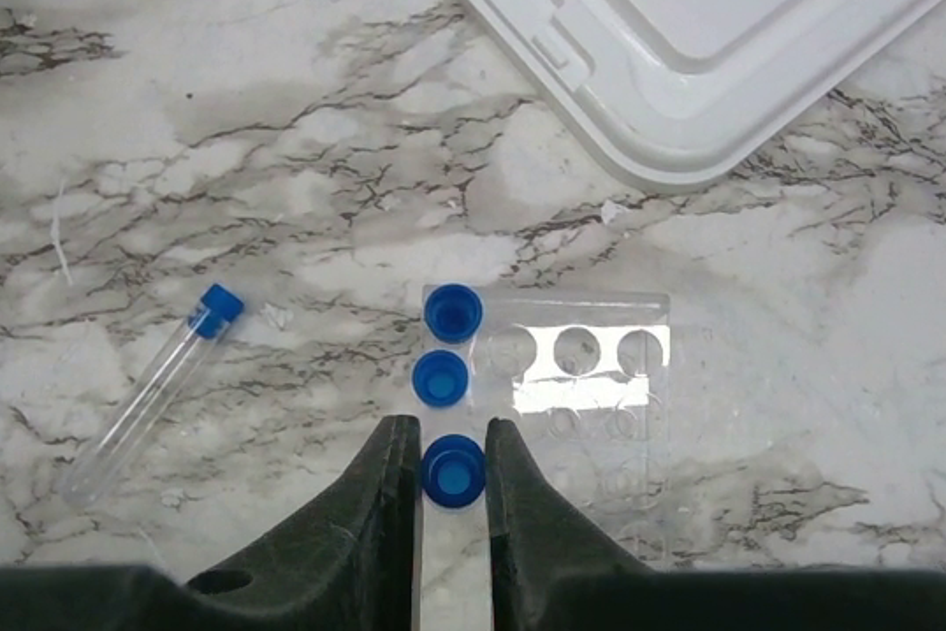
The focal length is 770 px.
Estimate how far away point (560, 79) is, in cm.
26.7
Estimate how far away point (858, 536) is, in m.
0.253
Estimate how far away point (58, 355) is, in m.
0.256
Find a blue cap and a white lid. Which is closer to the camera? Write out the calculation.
Blue cap: pixel (454, 477), depth ≈ 14.2 cm
White lid: pixel (688, 20), depth ≈ 27.0 cm
Compare the depths: 14.2 < 27.0
Answer: blue cap
